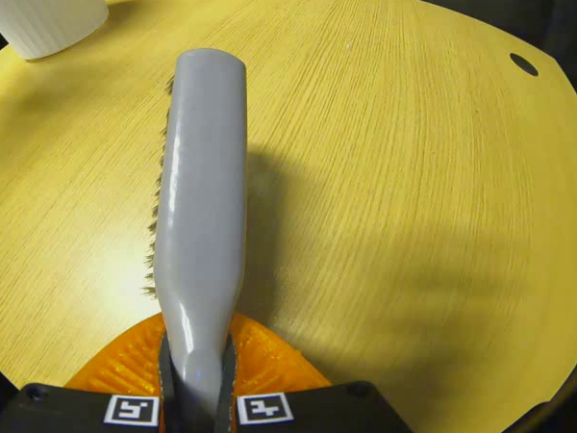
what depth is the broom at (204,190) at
10.2 cm
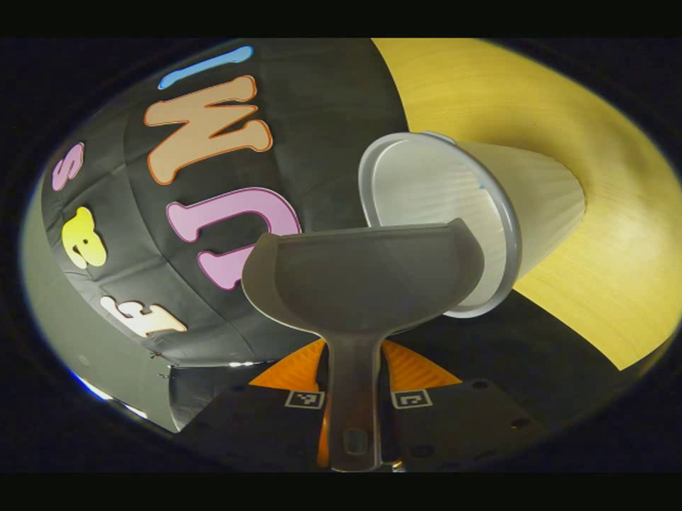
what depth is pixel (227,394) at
6.5 cm
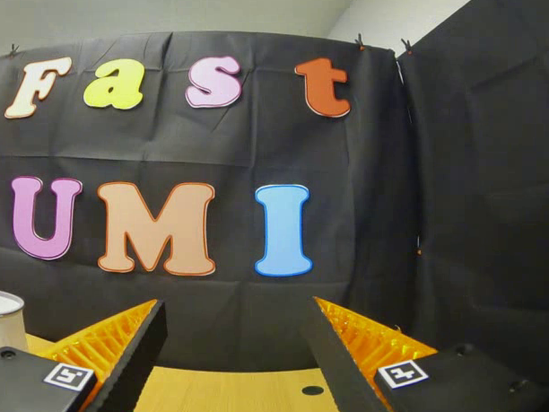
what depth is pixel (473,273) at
63.3 cm
